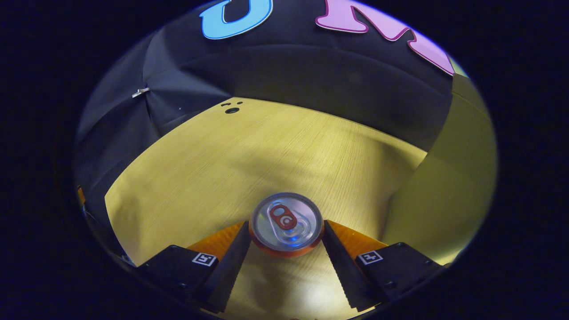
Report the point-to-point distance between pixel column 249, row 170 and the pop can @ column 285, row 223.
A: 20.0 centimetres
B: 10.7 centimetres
A
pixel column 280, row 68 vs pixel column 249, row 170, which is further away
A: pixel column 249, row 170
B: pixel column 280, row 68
B
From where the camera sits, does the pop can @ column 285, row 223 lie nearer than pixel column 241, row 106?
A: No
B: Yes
B
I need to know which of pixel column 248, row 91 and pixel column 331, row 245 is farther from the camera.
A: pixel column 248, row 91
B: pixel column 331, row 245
A
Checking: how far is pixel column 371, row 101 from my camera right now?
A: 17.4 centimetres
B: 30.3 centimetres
B
